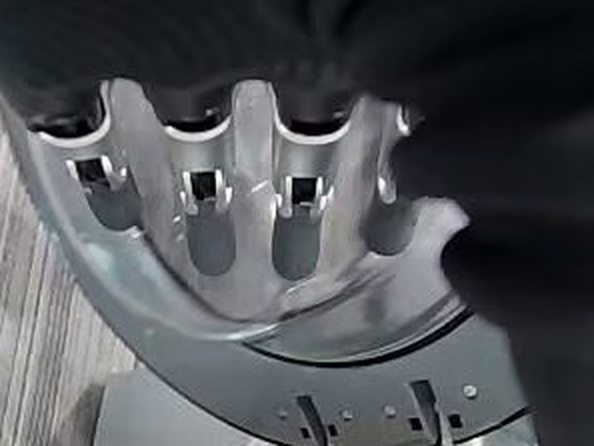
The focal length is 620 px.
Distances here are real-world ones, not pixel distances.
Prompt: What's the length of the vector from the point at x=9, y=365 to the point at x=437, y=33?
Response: 26 inches.

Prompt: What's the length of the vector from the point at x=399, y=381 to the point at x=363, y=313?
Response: 2 inches.

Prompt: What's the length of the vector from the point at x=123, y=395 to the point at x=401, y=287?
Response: 15 inches.

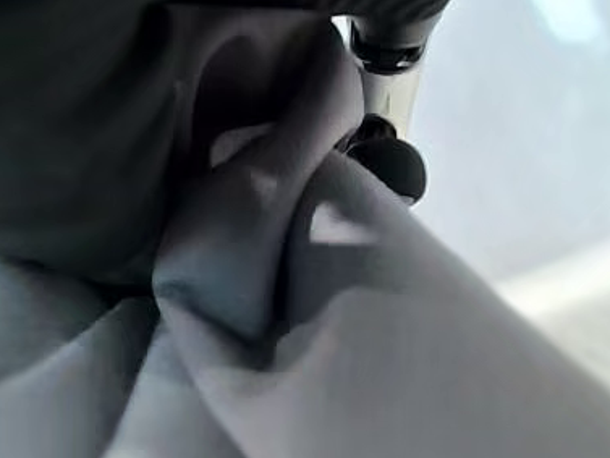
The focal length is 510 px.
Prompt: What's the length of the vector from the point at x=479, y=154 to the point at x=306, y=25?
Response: 15 inches.

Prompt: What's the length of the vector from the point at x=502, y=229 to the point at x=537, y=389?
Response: 15 inches.

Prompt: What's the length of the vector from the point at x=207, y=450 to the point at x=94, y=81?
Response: 2 inches.

